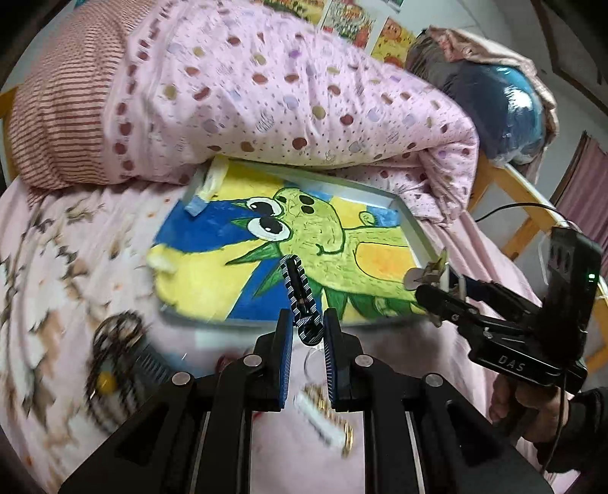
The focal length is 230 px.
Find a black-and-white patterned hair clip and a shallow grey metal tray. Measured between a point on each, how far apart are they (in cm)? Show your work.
Black-and-white patterned hair clip: at (300, 300), depth: about 12.7 cm
Shallow grey metal tray: at (412, 235), depth: about 37.2 cm
Difference in the image plane: about 19.7 cm
Depth difference = 37.2 - 12.7 = 24.5 cm
Straight-line distance = sqrt(difference in the image plane^2 + depth difference^2) = sqrt(19.7^2 + 24.5^2) = 31.4 cm
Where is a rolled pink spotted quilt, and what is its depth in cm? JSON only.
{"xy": [285, 91], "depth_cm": 23.3}
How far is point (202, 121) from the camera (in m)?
0.207
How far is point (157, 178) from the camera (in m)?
0.257
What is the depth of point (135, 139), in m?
0.187
